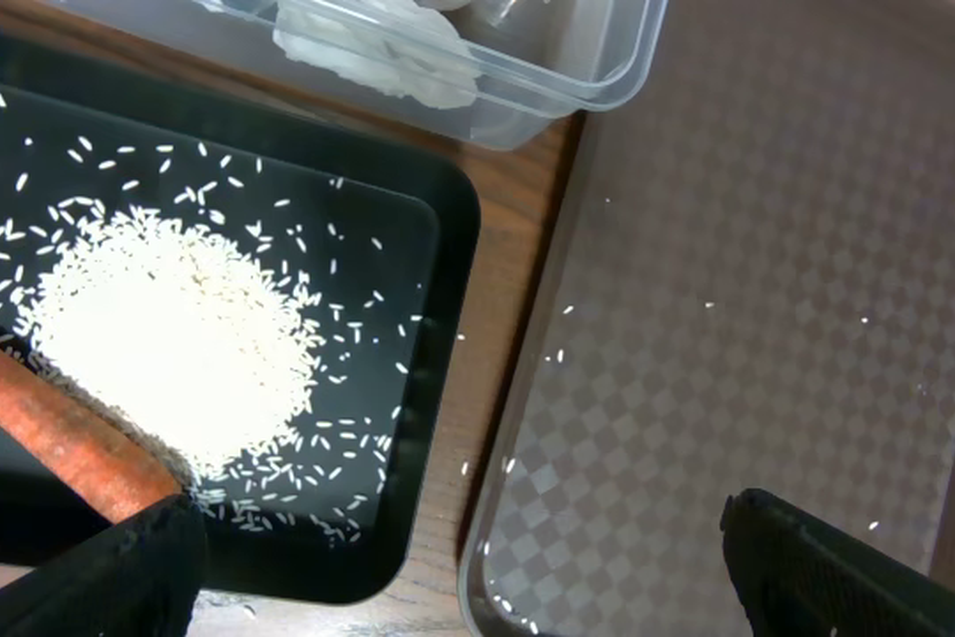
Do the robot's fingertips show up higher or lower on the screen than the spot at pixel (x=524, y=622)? higher
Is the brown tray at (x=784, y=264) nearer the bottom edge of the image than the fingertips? no
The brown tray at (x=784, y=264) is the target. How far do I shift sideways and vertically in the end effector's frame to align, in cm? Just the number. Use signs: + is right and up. (+18.0, -4.0)
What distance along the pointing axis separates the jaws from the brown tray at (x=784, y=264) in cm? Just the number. 23.0
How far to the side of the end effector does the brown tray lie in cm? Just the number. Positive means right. +18.0
